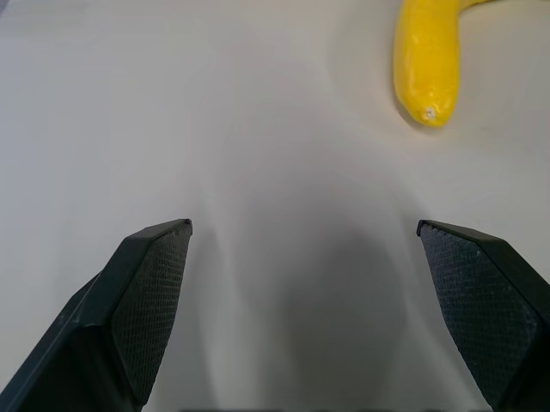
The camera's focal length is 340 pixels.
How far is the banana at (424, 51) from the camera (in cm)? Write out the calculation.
Actual size ≈ 2.9 cm
Opposite edges: (395, 41), (459, 63)
Apparent size = sqrt((459 - 395)^2 + (63 - 41)^2) = 68 px
Depth = focal length * actual size / apparent size = 340 * 2.9 / 68 = 14.5 cm
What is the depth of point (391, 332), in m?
0.098
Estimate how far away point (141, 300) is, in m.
0.067
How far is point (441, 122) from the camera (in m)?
0.136
